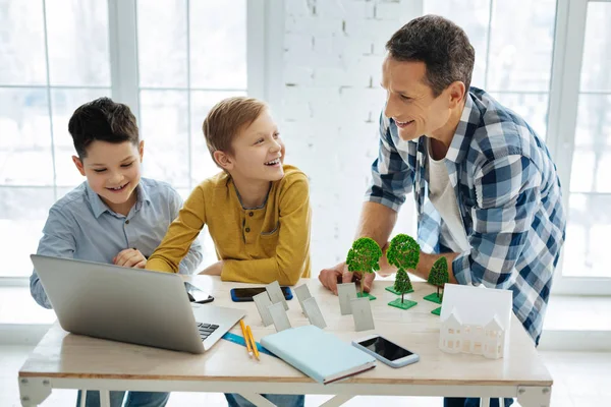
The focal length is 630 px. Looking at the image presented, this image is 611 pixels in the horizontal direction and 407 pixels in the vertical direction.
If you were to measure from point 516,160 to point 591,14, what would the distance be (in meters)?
1.94

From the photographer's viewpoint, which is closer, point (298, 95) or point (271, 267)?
point (271, 267)

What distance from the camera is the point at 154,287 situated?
139 cm

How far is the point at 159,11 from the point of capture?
305 centimetres

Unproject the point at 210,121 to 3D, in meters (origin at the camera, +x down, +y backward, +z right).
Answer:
(-0.26, -2.00, -0.30)

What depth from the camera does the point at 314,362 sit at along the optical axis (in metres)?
1.38

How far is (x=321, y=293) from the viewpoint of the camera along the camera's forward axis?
5.99ft

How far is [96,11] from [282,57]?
3.08 feet

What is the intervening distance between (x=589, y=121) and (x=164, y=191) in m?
2.28

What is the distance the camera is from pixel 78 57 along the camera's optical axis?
3127mm

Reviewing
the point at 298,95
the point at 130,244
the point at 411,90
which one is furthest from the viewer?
the point at 298,95

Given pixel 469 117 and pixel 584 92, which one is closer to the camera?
pixel 469 117

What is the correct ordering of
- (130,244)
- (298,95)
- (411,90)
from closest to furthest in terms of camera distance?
(411,90), (130,244), (298,95)

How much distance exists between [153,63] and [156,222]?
52.0 inches

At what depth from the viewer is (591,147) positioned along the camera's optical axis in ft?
10.8

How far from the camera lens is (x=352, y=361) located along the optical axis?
139 cm

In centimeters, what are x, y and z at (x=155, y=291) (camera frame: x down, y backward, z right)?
(19, -139, -33)

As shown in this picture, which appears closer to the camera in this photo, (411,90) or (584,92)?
(411,90)

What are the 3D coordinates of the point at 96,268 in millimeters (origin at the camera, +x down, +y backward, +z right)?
(145, -1420, -468)

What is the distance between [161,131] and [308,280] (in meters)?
1.57

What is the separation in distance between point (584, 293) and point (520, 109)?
107 cm

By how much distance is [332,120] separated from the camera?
3.02m

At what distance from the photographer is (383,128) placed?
2.04 metres
